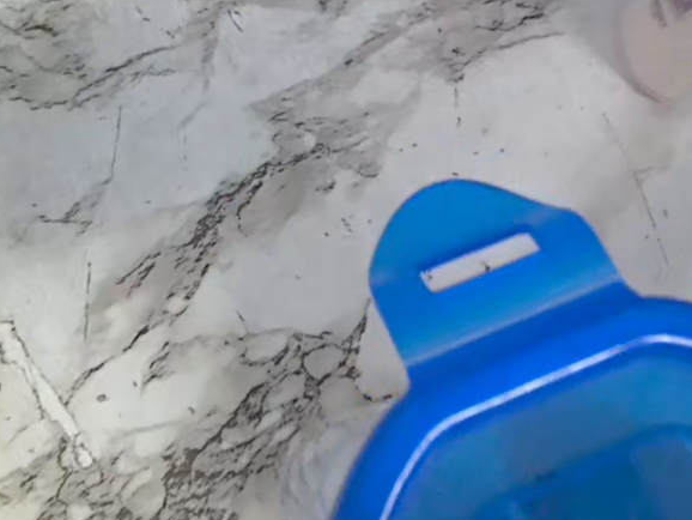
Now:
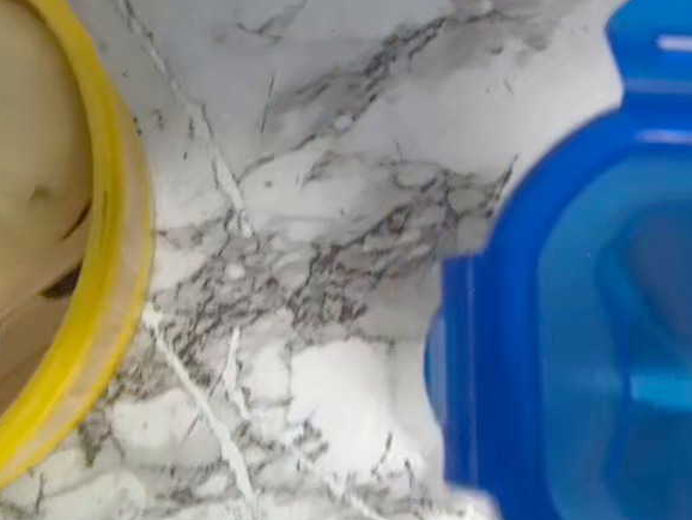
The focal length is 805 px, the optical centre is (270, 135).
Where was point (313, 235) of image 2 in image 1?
[162, 445]
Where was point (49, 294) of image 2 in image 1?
out of view
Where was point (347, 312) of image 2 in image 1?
out of view
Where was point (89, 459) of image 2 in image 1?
out of view
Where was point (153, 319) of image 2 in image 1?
out of view
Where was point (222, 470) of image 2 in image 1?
out of view
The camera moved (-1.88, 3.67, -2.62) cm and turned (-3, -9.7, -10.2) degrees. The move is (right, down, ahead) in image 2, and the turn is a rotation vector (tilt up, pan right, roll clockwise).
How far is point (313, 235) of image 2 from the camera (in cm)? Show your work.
In image 1: (162, 445)
Lens distortion: small, but non-square pixels can throw off triangulation
Estimated depth: about 26.0 cm
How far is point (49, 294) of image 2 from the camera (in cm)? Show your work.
In image 1: out of view, so can't triangulate
Estimated depth: about 23.2 cm
